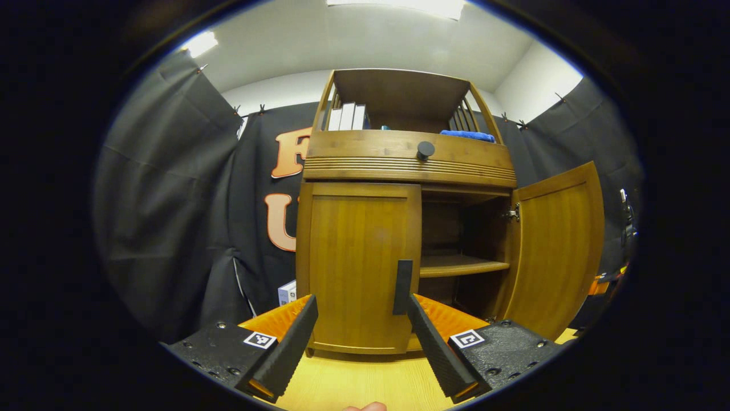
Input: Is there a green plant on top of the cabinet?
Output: No, there is no green plant on the cabinet.
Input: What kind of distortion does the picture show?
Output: It has a strong fisheye look, with curved lines and a dark, rounded border around the view.
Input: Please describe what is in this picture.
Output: A fisheye view shows two black and orange gripper fingers in front of a wooden cabinet with its right door open, surrounded by black curtains with large orange letters on them.
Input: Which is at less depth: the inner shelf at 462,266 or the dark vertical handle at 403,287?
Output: the dark vertical handle
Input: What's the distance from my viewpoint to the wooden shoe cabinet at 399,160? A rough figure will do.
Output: 399 millimetres
